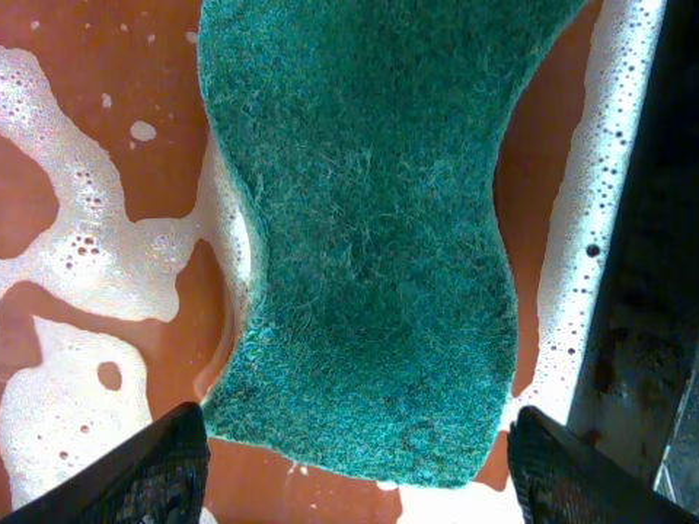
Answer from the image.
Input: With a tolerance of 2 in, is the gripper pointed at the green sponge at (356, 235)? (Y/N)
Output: Y
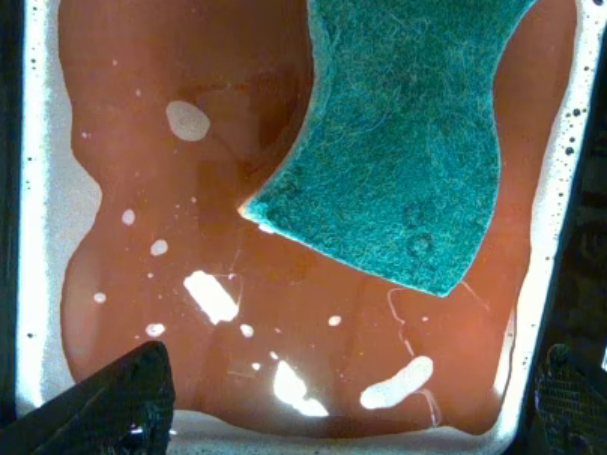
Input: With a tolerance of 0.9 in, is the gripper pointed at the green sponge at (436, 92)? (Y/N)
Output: N
